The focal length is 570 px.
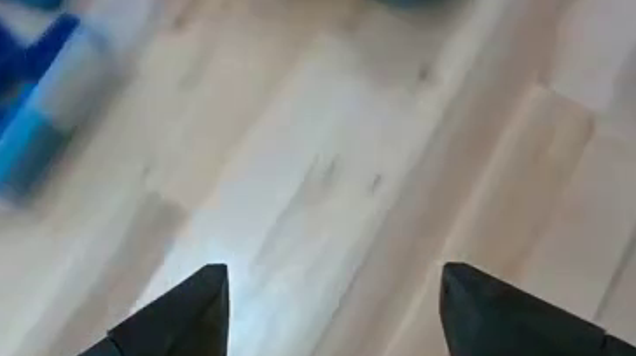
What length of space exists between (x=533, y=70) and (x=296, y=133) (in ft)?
0.494

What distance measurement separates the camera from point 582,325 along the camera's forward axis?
79mm

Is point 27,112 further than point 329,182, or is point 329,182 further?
point 329,182

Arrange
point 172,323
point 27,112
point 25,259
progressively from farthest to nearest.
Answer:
point 25,259 > point 27,112 > point 172,323

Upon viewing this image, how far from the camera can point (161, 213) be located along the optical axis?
12.87 inches

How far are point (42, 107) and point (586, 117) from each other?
31.2 centimetres

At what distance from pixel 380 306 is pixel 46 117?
0.212 metres

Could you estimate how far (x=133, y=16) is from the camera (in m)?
0.367

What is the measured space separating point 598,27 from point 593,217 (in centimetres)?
12.4

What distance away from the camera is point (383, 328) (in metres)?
0.308

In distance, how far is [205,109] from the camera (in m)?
0.348

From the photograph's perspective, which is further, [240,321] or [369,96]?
[369,96]

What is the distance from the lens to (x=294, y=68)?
356 millimetres

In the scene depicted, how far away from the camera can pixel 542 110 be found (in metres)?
0.348

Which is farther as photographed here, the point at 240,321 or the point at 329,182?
the point at 329,182

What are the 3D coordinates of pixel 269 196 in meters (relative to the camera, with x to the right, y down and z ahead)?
(-0.029, 0.011, 0.330)

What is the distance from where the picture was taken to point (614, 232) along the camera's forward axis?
1.065 feet

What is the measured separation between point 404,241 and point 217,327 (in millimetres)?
242

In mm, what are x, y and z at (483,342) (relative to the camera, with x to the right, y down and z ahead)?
(25, 26, 89)

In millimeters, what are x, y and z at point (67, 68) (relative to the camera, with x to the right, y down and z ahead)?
(-138, -60, 304)

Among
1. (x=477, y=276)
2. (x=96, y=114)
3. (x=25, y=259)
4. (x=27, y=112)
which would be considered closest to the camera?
(x=477, y=276)

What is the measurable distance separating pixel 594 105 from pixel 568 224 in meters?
0.077

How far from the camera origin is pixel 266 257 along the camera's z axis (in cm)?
31.9
